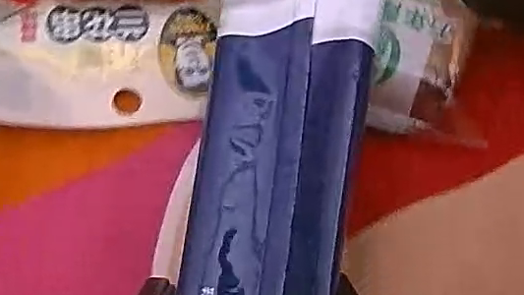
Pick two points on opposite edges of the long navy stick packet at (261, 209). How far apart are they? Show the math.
Real span: about 2.8 cm
Opposite edges: (192, 200), (343, 220)
Apparent span = sqrt((343 - 192)^2 + (220 - 200)^2) = 152 px
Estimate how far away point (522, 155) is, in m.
0.18
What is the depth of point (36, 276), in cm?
17.0
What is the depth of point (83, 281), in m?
0.17
